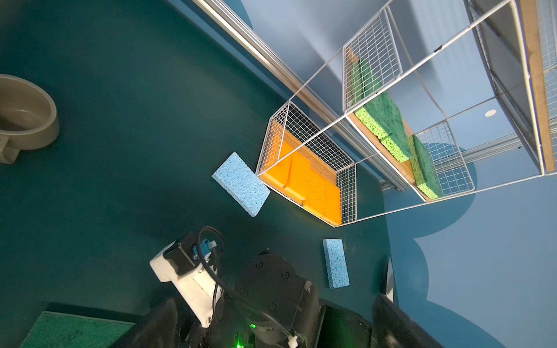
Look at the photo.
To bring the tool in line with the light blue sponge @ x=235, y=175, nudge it left.
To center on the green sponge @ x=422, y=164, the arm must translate right.
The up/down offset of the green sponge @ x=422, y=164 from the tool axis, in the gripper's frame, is 4.9 cm down.
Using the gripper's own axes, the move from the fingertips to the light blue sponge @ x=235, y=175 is 8.2 cm to the left, 7.5 cm down and 29.7 cm forward.
